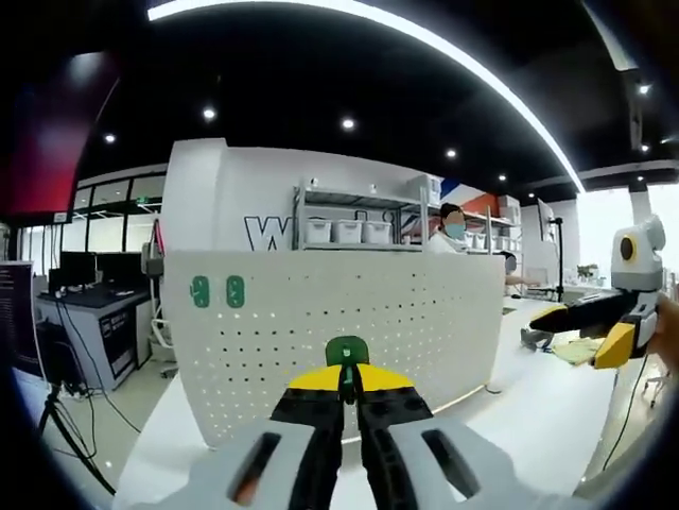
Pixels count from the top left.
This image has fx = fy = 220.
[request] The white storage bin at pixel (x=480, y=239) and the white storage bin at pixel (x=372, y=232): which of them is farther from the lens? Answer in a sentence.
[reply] I'd go with the white storage bin at pixel (x=480, y=239).
